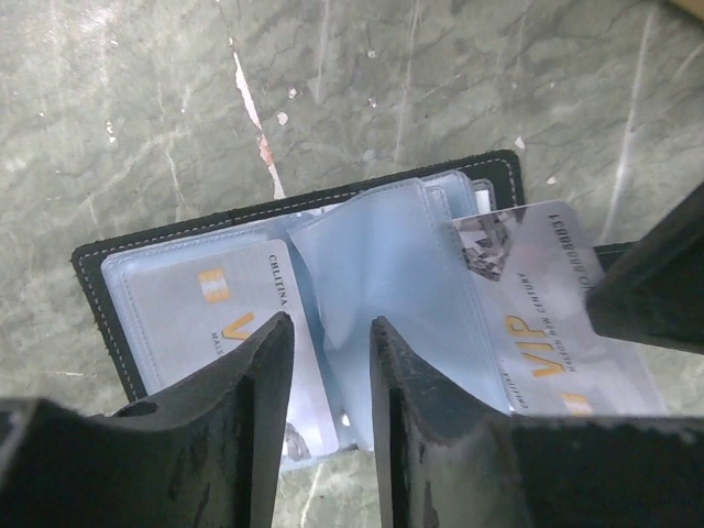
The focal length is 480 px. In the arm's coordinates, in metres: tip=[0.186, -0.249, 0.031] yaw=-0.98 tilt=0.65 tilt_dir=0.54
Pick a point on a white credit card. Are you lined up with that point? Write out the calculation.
White credit card: pixel (205, 299)
Where the gripper would land if lowered straight down: (331, 305)
Error right in the picture ≈ -0.043 m
Error up in the picture ≈ 0.002 m
Picture right, in the arm's axes = (cos(yaw), sin(yaw)) = (cos(-0.98), sin(-0.98)) = (0.557, -0.830)
Picture up, in the arm's axes = (-sin(yaw), cos(yaw)) = (0.830, 0.557)
Move = error right × picture right + error up × picture up = -0.043 × (0.557, -0.830) + 0.002 × (0.830, 0.557) = (-0.022, 0.037) m
Goal = tip + move = (0.186, -0.249) + (-0.022, 0.037) = (0.164, -0.212) m
Distance to move = √((-0.022)² + 0.037²) = 0.043 m
Lined up (within 0.02 m)? 0.043 ≥ 0.02, so no
